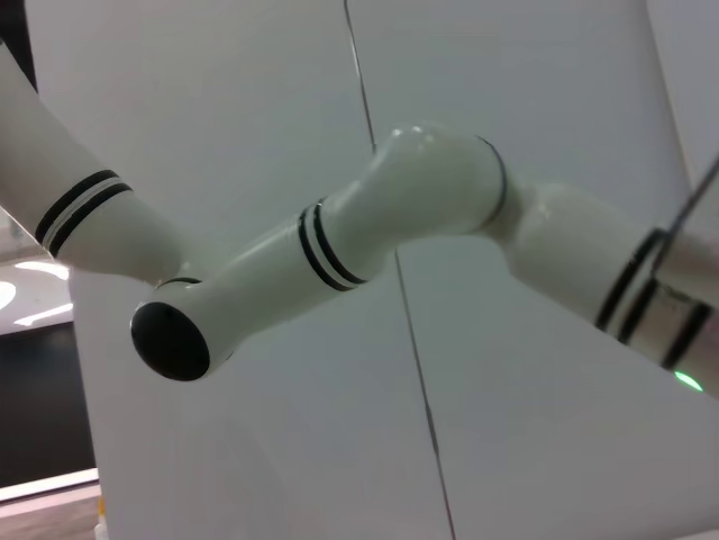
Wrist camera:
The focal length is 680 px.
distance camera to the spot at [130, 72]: 85.3 centimetres
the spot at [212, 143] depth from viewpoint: 85.1 centimetres
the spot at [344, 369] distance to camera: 83.1 centimetres
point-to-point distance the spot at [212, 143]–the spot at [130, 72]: 13.4 centimetres
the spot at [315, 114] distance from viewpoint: 86.6 centimetres
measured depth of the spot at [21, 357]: 342.8 centimetres
